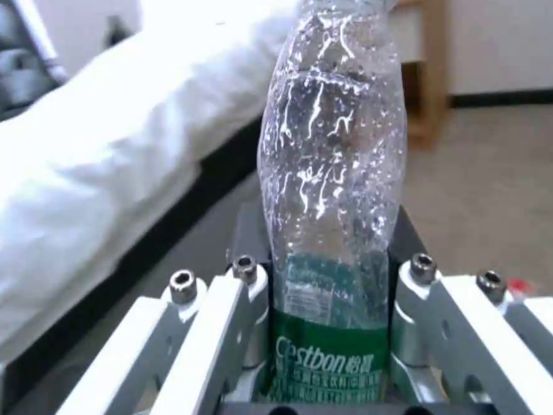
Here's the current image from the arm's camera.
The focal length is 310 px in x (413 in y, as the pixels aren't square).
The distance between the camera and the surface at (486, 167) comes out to 101.0 centimetres.
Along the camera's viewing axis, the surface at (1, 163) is 59.9 centimetres out.
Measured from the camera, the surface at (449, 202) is 95.8 centimetres away.
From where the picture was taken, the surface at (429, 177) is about 107.7 centimetres away.
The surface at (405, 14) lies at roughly 104.2 centimetres from the camera.
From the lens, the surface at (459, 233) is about 85.5 centimetres away.
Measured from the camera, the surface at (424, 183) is 106.5 centimetres away.
